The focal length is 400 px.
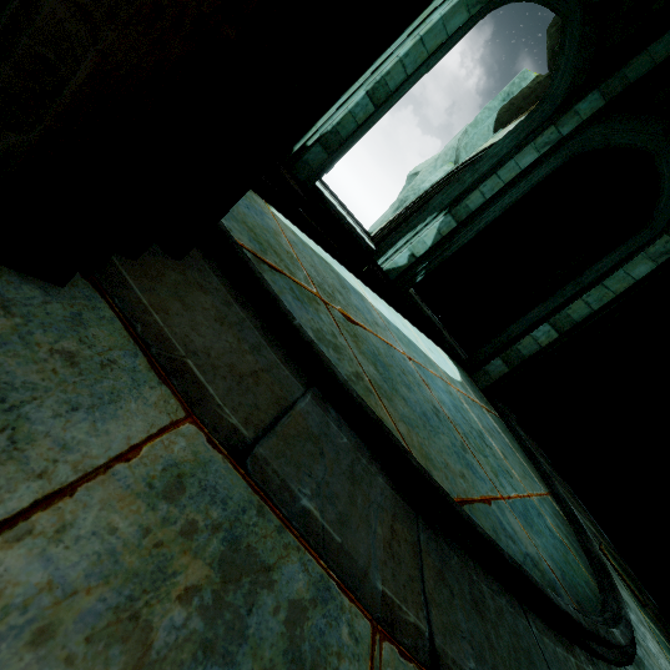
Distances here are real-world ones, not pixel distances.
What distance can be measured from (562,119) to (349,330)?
8030mm

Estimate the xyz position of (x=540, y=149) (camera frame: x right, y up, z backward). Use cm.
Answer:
(434, 391, -838)

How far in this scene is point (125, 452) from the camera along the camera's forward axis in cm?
77

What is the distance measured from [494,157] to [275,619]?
9810 mm

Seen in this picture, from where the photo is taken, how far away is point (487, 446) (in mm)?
4549

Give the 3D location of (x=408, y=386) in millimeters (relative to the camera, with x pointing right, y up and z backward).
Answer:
(628, -437, -3395)

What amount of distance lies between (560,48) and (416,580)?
10169 millimetres

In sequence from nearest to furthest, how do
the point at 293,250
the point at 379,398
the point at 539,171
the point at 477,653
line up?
the point at 477,653, the point at 379,398, the point at 293,250, the point at 539,171

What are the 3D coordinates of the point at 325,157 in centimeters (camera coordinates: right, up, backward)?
(-19, 349, -785)

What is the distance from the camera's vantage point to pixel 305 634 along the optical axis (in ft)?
2.68

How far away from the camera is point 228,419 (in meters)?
1.08

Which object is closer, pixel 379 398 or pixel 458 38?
pixel 379 398

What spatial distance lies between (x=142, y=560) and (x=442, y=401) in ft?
12.5

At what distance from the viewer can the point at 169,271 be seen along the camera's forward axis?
1.35 metres

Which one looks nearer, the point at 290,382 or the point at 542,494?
the point at 290,382

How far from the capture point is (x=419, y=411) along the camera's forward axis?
3.12m

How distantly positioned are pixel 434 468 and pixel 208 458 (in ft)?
6.08

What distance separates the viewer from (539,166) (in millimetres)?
8632

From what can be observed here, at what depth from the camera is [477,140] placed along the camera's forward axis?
11561 mm

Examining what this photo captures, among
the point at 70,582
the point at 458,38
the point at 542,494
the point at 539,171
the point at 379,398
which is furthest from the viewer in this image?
the point at 539,171

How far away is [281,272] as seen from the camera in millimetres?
2636

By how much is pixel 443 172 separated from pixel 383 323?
398 inches

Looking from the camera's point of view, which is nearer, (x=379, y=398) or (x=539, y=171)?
(x=379, y=398)
